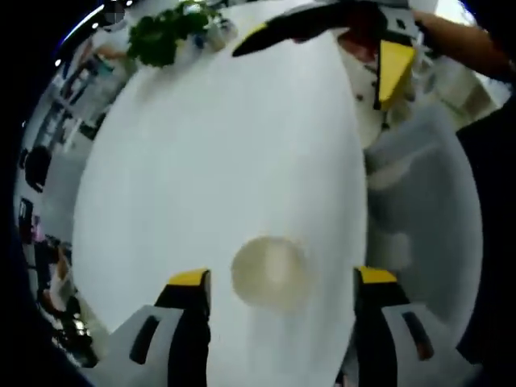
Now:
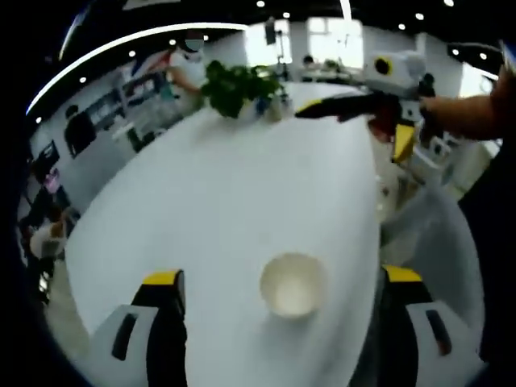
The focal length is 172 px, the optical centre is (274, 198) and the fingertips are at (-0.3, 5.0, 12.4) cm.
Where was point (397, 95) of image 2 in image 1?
[374, 1]
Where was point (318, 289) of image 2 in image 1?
[301, 276]
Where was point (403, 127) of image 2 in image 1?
[393, 46]
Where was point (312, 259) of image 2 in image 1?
[288, 243]
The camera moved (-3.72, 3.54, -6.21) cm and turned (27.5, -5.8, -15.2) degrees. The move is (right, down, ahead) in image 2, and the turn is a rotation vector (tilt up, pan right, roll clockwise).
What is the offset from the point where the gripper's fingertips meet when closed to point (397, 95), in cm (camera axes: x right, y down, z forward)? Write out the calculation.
Match in image 1: (374, 1)
Lens distortion: too large to triangulate
Estimated depth ~ 15.8 cm
Right of the camera ~ 16.7 cm
Down from the camera ~ -14.0 cm
Offset = (right, down, depth) - fingertips = (16.7, -14.0, 15.8) - (-0.3, 5.0, 12.4) = (17.0, -19.0, 3.4) cm
Between the fingers? no
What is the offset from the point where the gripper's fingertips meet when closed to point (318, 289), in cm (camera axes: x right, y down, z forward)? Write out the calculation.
Match in image 1: (301, 276)
Lens distortion: large, but it has little effect on this depth
Without the rotation = (301, 276) rotated by (-27.5, 5.8, 15.2) degrees = (290, 431)
Parallax in y = 431 - 289 = 142 px
Pixels from centre = 431 - 198 = 233 px
Depth = (focal length * move down - pixels from centre * move ahead) / parallax = (172 * 3.54 - 233 * (-6.21)) / 142 = (608.88 - (-1446.93)) / 142 = 2055.81 / 142 = 14.5 cm
Right of the camera ~ 4.2 cm
Down from the camera ~ 8.8 cm
Offset = (right, down, depth) - fingertips = (4.2, 8.8, 14.5) - (-0.3, 5.0, 12.4) = (4.5, 3.8, 2.1) cm
Between the fingers? no
